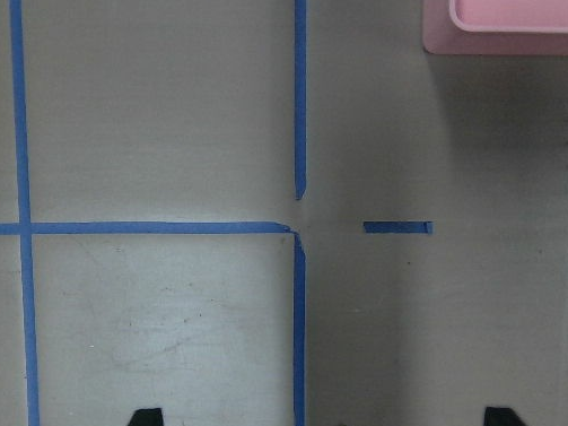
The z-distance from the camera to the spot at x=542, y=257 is 46.0 cm.
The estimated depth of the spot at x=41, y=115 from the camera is 45.3 cm.
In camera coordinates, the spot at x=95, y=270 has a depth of 46.2 cm.
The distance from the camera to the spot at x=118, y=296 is 46.3 cm.
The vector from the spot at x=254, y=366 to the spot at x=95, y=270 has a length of 16.5 cm.
